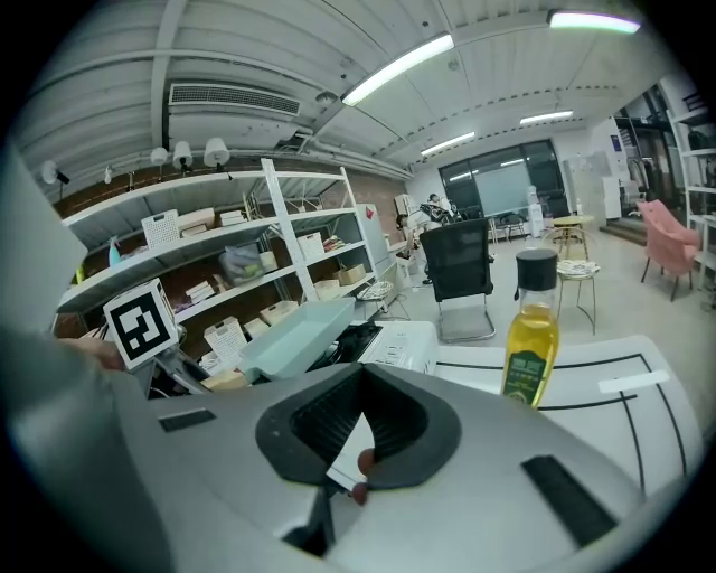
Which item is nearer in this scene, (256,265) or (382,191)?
(256,265)

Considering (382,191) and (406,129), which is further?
(382,191)

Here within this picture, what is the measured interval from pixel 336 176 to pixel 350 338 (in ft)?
6.67

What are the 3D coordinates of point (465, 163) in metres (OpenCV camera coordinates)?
(2.901, -3.310, 3.705)

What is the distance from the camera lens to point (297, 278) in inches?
78.85

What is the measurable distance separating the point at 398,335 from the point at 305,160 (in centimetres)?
297.0

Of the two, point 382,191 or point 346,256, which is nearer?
point 346,256

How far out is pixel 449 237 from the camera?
1.10 metres

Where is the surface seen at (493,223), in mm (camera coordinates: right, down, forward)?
(3570, -1604, 3758)

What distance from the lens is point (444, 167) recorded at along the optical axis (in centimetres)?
403.0

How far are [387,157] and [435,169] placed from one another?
1843 mm

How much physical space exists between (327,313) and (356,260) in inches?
81.14

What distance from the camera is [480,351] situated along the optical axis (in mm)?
268

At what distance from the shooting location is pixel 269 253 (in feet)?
4.50

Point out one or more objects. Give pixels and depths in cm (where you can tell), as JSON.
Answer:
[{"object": "pale teal rectangular frying pan", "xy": [297, 336], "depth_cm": 34.2}, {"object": "white tabletop stove", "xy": [405, 339], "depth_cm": 25.6}, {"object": "yellow oil bottle", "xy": [530, 336]}]

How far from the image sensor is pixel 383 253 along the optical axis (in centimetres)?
247.7

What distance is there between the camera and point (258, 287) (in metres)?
1.69

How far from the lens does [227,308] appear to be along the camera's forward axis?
144.2 centimetres
